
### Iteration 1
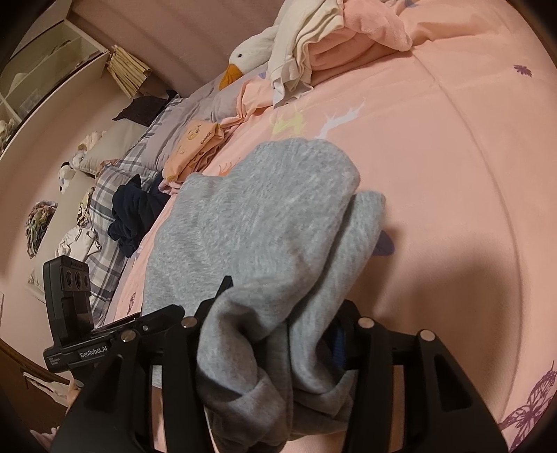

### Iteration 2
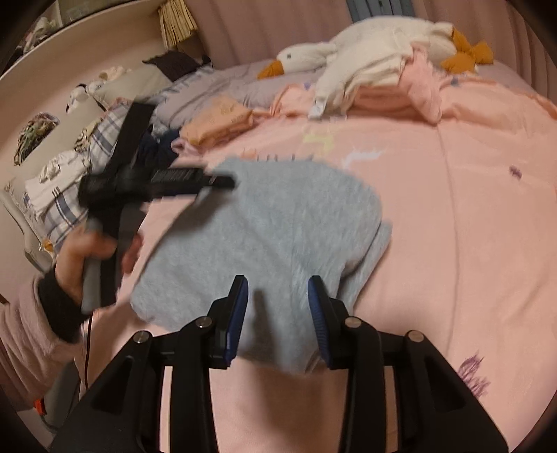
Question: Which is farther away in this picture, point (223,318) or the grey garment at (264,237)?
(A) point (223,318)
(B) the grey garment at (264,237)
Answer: (B)

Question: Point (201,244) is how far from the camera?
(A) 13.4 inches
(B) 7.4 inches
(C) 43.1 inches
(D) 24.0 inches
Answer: (B)

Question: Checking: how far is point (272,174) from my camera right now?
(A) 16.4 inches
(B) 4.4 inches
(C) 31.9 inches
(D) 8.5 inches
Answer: (D)

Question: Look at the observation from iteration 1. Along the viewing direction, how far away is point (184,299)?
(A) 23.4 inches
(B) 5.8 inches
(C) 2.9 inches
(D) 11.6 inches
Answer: (B)

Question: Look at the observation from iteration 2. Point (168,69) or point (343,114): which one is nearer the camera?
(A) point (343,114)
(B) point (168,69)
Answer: (A)

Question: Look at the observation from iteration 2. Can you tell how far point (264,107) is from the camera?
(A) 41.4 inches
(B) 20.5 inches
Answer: (B)

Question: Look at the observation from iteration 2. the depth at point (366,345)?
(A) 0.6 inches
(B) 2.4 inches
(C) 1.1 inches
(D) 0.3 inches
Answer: (B)

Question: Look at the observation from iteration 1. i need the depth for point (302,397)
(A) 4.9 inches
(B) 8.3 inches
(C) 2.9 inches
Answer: (C)

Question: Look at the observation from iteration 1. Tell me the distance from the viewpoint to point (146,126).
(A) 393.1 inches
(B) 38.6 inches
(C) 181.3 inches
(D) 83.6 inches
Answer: (B)

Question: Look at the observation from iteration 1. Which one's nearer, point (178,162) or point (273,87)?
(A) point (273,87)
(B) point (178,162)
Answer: (A)

